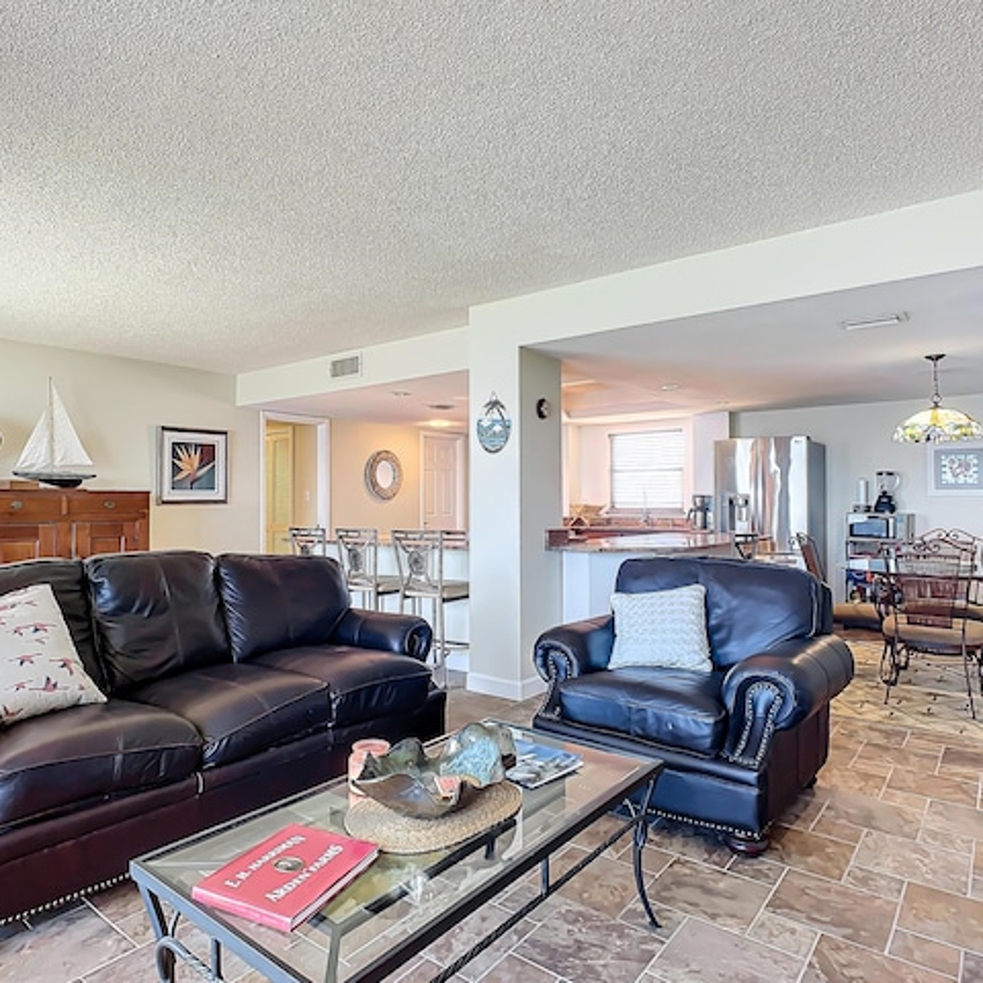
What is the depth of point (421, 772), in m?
1.750
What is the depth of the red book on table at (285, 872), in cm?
143.2
